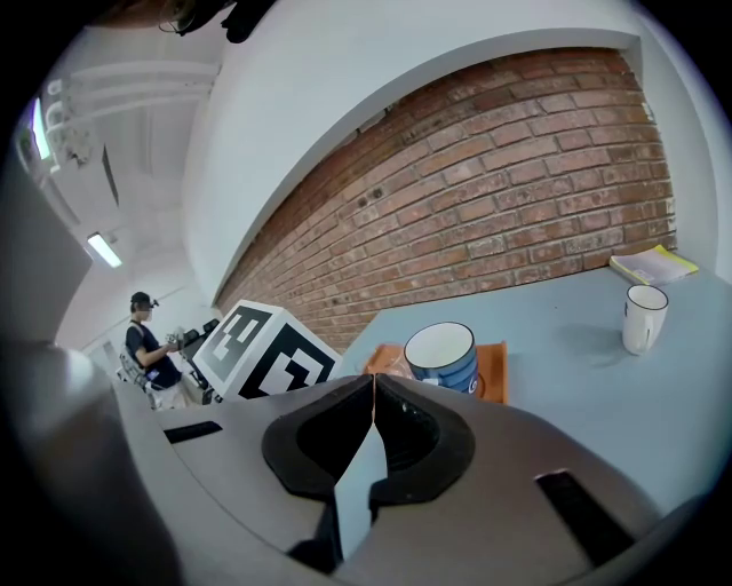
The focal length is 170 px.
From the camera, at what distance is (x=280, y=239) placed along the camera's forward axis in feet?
2.993

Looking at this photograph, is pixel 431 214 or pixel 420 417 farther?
pixel 431 214

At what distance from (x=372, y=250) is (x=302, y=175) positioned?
0.421 metres

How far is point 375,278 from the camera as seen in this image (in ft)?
2.331

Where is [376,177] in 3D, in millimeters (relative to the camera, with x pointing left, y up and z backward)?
(-5, 388, -527)

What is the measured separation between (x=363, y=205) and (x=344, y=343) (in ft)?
2.572

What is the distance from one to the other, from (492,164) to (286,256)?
3.436 feet

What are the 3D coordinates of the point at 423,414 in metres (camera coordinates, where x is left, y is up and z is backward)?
(-0.021, -0.053, -0.064)

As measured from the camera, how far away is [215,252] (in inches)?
51.90

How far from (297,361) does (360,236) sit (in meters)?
0.617

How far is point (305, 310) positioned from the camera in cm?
108.6

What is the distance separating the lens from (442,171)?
42.8 cm

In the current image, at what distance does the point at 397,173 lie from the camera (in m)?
0.490

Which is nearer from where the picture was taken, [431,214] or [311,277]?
[431,214]

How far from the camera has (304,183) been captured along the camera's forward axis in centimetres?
66.8

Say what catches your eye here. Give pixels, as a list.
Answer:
- person [149,342]

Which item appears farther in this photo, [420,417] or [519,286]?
[519,286]

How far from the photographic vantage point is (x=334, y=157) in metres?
0.554
